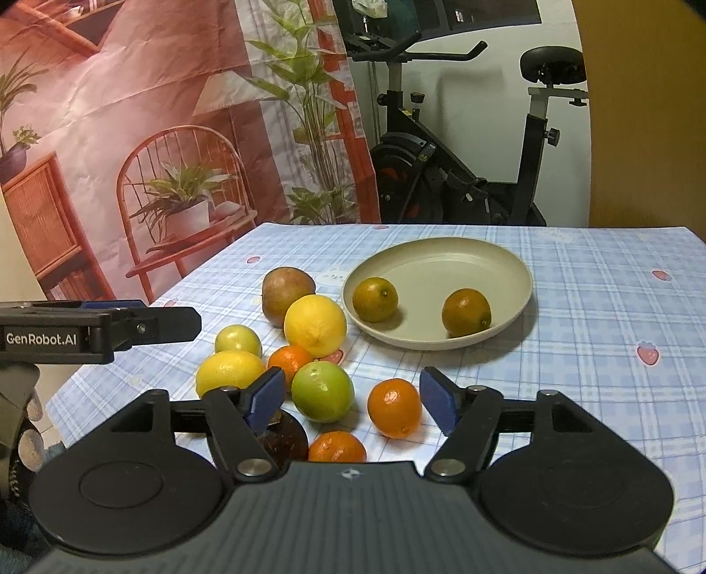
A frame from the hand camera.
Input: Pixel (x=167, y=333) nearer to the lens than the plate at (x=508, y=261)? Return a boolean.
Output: true
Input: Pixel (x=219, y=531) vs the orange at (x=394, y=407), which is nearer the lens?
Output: pixel (x=219, y=531)
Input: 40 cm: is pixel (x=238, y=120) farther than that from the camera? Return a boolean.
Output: true
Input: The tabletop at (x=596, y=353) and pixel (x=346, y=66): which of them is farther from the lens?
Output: pixel (x=346, y=66)
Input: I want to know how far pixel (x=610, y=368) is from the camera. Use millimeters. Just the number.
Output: 199
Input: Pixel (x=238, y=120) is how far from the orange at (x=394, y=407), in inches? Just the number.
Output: 38.3
